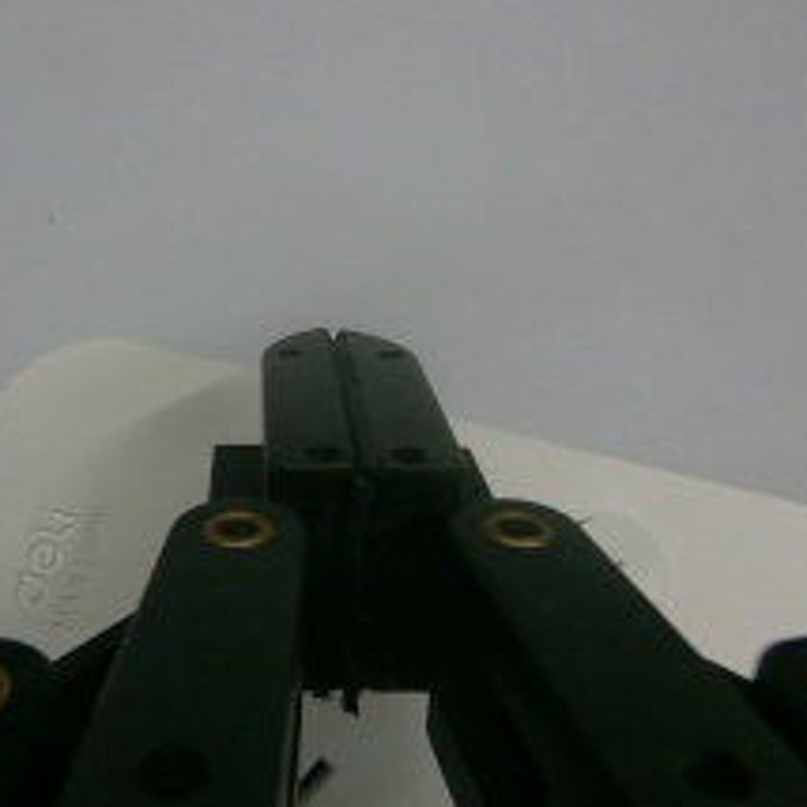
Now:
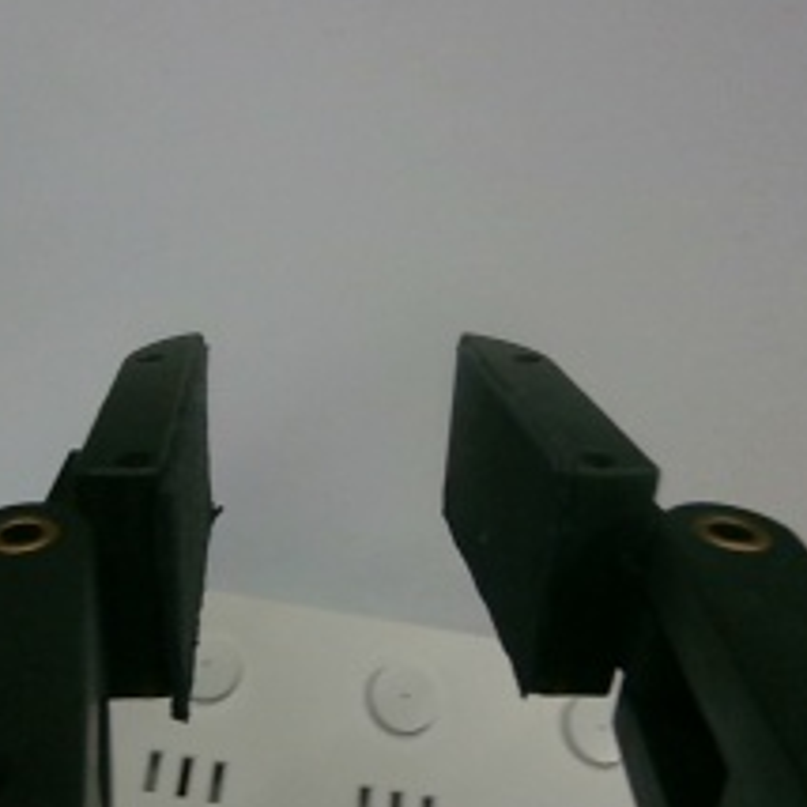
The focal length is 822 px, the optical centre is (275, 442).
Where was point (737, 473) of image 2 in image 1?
out of view
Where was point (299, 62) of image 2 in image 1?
out of view
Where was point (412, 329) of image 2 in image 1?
[748, 147]
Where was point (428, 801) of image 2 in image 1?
out of view
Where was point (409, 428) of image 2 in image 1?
[758, 271]
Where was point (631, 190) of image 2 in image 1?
out of view
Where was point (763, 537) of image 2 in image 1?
on the gripper
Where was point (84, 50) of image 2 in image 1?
out of view
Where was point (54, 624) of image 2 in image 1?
on the gripper
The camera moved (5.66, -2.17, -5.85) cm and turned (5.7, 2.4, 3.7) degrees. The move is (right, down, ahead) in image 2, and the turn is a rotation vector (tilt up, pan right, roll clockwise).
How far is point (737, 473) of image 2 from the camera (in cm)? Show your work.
Match in image 1: out of view, so can't triangulate
Depth by eye ~ 24.7 cm
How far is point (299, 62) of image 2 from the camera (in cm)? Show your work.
Match in image 1: out of view, so can't triangulate
Depth by eye ~ 33.0 cm
